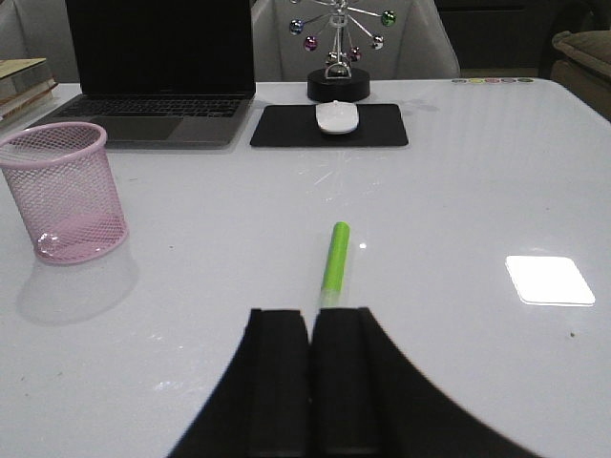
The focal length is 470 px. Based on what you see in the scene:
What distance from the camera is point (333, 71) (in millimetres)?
757

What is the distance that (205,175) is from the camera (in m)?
0.55

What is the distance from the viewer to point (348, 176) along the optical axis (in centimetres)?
53.6

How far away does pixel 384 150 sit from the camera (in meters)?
0.59

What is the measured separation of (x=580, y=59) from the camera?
137.8 centimetres

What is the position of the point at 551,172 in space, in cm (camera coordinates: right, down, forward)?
(27.6, -5.1, 52.6)

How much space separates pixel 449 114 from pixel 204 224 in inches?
16.45

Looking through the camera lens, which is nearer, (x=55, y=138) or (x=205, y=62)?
(x=55, y=138)

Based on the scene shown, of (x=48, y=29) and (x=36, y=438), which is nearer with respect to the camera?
(x=36, y=438)

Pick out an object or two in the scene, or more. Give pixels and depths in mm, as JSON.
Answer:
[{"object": "holder", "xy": [65, 192], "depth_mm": 381}, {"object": "laptop", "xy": [157, 67], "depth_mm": 780}, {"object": "green marker", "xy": [334, 261], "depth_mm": 380}]

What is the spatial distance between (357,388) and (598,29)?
196.8cm

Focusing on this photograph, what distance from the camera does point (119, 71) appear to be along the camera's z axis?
0.79 m

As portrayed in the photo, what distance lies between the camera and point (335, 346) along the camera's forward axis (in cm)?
10.2

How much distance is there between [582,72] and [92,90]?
1.31 meters

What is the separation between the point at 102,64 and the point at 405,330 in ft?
2.27

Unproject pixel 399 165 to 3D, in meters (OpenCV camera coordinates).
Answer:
(0.115, -0.062, 0.556)

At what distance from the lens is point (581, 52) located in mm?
1388

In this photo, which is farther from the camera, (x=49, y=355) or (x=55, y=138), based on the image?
(x=55, y=138)
